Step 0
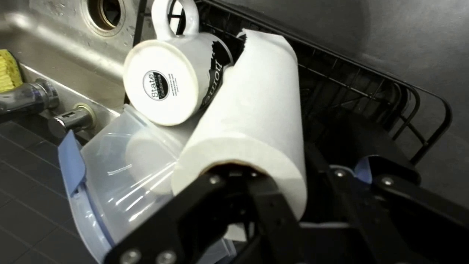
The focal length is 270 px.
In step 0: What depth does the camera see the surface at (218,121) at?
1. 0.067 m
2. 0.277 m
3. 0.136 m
3. 0.136 m
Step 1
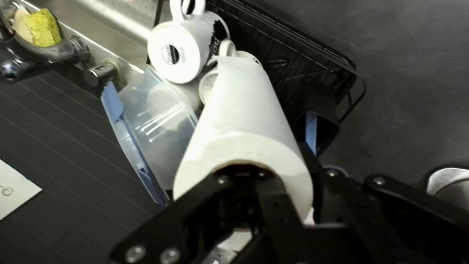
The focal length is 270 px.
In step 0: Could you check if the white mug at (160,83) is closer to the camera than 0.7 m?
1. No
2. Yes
2. Yes
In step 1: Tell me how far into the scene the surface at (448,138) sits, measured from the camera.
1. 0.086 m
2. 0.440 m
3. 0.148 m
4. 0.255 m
2. 0.440 m
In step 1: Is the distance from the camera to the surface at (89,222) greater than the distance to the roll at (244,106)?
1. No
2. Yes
2. Yes
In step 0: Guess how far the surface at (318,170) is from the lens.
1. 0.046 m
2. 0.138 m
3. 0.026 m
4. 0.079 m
2. 0.138 m
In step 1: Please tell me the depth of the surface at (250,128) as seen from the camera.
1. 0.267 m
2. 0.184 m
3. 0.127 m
3. 0.127 m
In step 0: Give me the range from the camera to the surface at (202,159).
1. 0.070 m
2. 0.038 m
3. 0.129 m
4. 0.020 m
3. 0.129 m
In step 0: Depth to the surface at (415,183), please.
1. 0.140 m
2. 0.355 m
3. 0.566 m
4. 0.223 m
4. 0.223 m
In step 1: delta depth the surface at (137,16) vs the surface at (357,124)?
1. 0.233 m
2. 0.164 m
1. 0.233 m
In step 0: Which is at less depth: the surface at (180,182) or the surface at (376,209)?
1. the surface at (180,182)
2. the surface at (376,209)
2. the surface at (376,209)
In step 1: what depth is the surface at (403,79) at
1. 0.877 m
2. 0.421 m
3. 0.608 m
2. 0.421 m
